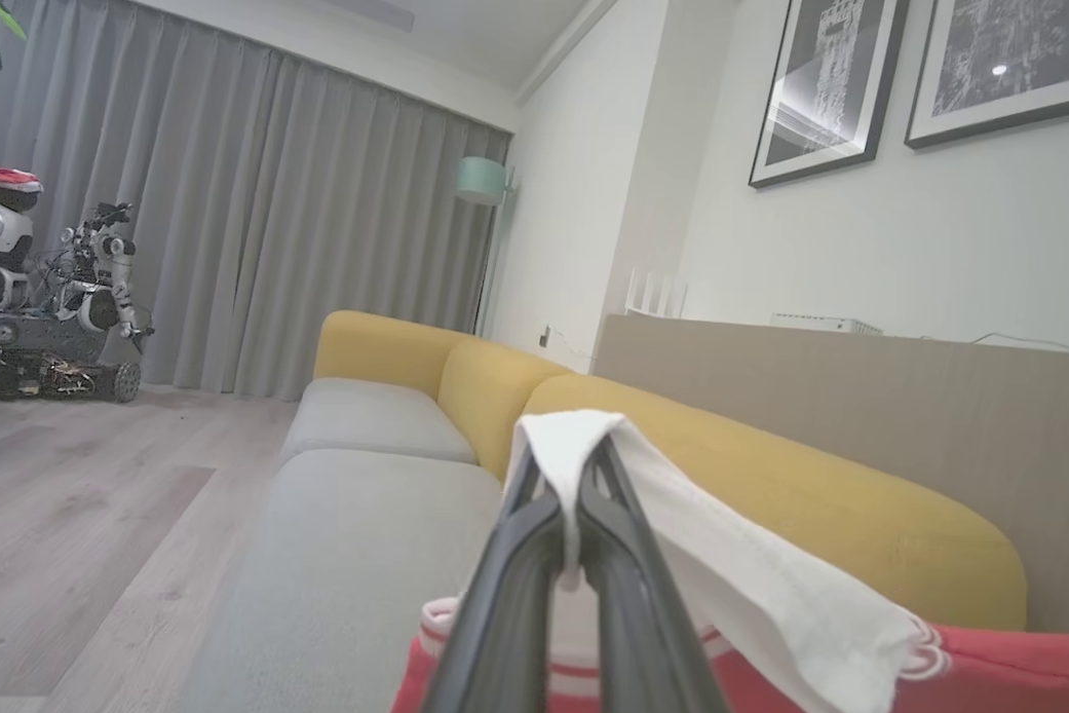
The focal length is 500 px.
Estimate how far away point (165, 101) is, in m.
2.711
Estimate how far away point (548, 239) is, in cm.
244.0
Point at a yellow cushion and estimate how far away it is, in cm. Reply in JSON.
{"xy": [882, 527], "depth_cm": 52.8}
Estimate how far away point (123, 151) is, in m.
2.682
